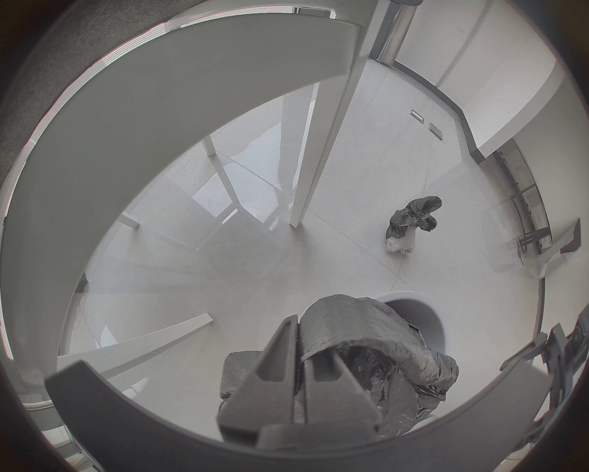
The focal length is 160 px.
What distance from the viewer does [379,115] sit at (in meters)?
0.64

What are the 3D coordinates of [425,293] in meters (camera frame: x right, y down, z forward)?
(0.427, 0.184, 0.411)

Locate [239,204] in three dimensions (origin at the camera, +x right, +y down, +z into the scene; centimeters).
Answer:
(-15.0, -8.9, 41.6)

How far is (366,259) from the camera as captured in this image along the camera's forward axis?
1.369 ft

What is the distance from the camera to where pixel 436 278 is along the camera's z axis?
0.43 m

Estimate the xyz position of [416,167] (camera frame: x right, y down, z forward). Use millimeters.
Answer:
(544, -310, 561)

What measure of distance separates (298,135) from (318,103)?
1.495 ft

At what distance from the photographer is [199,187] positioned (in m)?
0.41

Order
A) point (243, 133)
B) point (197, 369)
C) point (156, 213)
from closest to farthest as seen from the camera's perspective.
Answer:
point (197, 369)
point (156, 213)
point (243, 133)

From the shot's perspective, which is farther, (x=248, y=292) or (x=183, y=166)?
(x=183, y=166)

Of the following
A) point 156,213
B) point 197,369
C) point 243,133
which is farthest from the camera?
point 243,133

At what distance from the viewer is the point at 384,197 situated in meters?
0.48

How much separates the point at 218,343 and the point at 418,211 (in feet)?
1.88

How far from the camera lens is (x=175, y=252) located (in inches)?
14.07

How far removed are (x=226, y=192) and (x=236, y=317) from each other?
13.01 inches

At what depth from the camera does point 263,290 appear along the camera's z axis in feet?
1.20

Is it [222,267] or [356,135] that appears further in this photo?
[356,135]

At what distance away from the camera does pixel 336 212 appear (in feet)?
1.46

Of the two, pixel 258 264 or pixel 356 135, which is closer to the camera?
pixel 258 264

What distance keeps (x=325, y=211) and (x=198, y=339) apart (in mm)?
473

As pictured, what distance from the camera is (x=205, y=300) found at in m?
0.34

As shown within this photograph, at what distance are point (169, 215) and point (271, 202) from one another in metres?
0.30

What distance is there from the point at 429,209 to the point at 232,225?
0.50 metres
